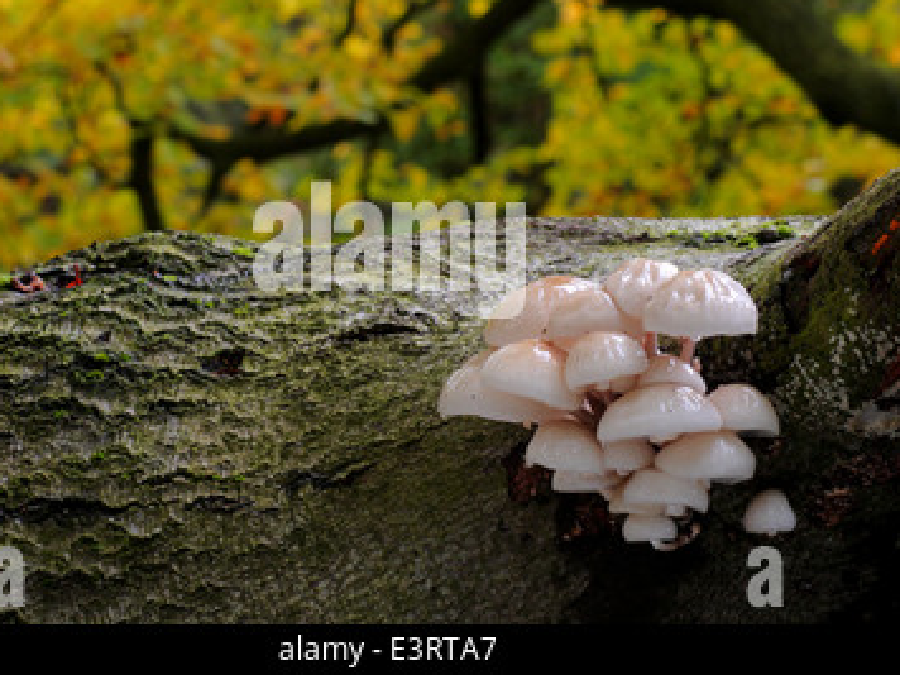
Prompt: Roughly how far is the white mushroom cap seen at (489, 398) from the shiny mushroom cap seen at (658, 415) in the actual scene? A rough figure will do. Answer in a sentence.
Response: My estimate is 72 mm.

Prompt: Tell me the distance between the camera and the cluster of white mushrooms. A rough figure will do. Tell me briefly.
Response: Around 490 mm.

Prompt: Find out if the white mushroom cap seen at (489, 398) is farther than 200 mm from the camera
Reply YES or NO.
Response: YES

Prompt: Verify: the spot at (345, 408) has smaller depth from the camera than the shiny mushroom cap seen at (658, 415). Reply YES or NO.
Response: NO

Prompt: Is the spot at (691, 446) less than 200 mm from the camera? Reply YES or NO.
Response: NO

Prompt: What's the depth to the spot at (216, 370)? A rough figure will do. Answer in a sentence.
Response: I'd say 588 mm.

Prompt: Measure the straight-line distance from the cluster of white mushrooms seen at (625, 393) to the spot at (345, 408). A rough figure will do. Tell me briefly.
Response: Straight line: 141 mm.

